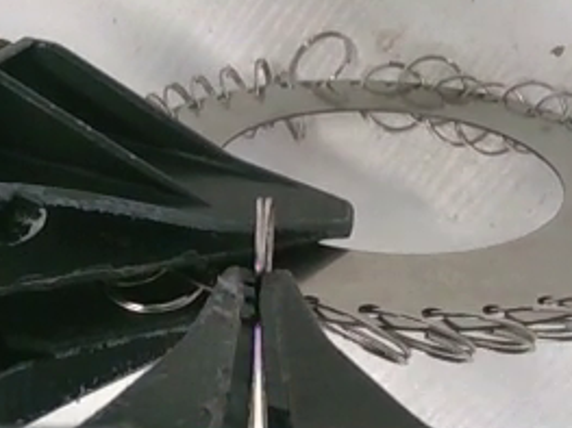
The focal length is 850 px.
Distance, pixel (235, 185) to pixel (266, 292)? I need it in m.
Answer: 0.050 m
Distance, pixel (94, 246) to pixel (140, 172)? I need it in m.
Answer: 0.026 m
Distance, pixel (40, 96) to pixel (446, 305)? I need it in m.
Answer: 0.087 m
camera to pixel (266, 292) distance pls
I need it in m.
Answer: 0.133 m
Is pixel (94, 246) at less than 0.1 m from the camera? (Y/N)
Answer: N
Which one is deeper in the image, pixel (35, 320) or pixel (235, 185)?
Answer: pixel (235, 185)
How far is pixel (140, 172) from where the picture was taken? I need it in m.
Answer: 0.164 m
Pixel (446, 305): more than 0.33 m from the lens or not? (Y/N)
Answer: N
